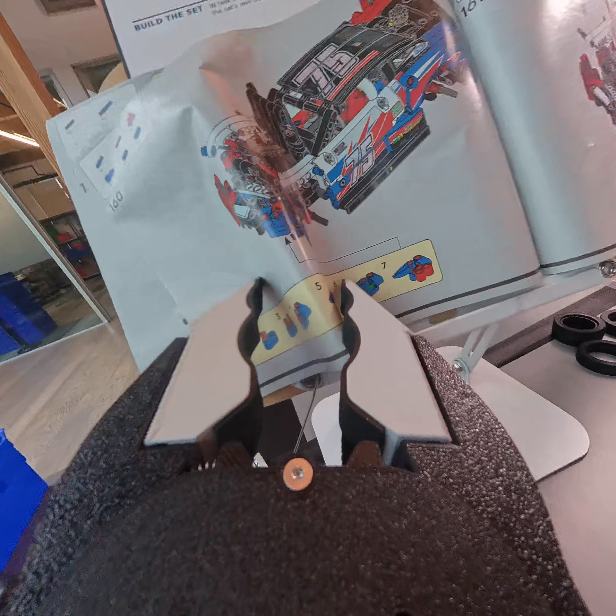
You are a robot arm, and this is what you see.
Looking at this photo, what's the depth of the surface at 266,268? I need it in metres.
approximately 0.144 m

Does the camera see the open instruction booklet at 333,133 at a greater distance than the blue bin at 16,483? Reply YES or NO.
NO

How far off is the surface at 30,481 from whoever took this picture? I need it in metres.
approximately 0.331 m

